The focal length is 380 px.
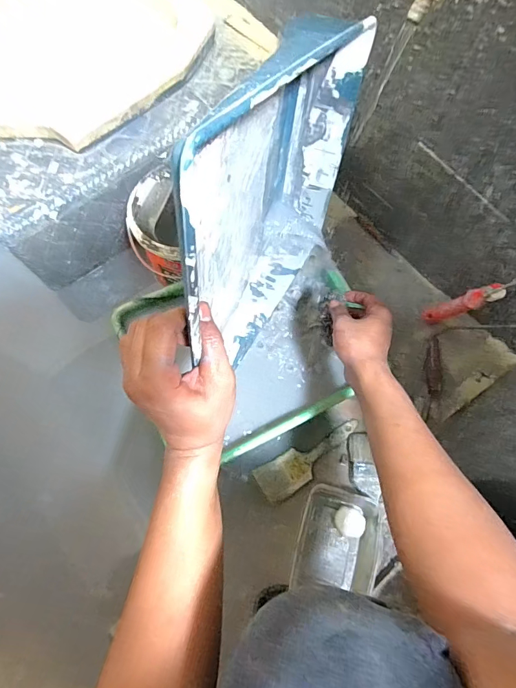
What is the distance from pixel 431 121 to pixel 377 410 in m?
0.48

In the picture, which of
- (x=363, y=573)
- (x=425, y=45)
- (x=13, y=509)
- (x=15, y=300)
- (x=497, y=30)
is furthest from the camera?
(x=15, y=300)

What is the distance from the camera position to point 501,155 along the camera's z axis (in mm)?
540

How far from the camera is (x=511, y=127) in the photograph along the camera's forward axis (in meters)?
0.51

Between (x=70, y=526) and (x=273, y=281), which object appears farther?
(x=70, y=526)

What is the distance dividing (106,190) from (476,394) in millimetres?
767

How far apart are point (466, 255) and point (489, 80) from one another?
0.906 ft

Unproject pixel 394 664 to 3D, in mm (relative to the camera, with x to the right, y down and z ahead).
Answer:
(73, 172, 206)

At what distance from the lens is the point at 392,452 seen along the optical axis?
0.38 metres

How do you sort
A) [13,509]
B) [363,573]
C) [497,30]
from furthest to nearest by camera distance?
[13,509] → [363,573] → [497,30]

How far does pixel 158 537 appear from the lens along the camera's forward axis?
0.32 m

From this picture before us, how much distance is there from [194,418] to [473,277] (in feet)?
2.05

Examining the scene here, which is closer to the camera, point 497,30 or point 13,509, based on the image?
point 497,30

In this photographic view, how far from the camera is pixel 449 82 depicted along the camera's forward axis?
21.18 inches

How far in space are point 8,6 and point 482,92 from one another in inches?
33.11

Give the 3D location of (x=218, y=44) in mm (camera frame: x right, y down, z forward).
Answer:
(-74, -567, 724)

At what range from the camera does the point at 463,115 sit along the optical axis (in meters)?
0.55

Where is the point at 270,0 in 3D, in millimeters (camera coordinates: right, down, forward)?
(23, -625, 696)

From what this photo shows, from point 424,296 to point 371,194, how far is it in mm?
238

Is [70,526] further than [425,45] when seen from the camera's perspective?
Yes

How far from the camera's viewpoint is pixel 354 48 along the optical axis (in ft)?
1.37

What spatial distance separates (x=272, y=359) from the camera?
0.65m

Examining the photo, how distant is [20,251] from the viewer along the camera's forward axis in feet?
2.08
